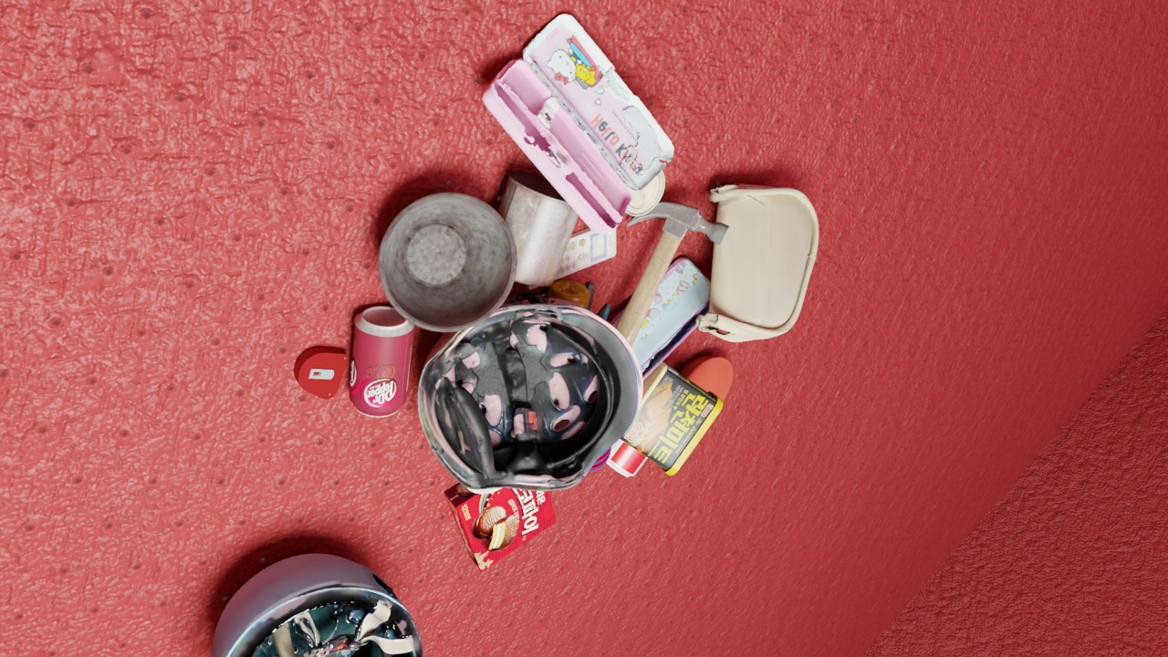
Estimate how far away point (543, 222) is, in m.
0.91
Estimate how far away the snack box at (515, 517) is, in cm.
119.1
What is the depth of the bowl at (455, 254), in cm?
89.0
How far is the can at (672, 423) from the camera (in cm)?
119.3
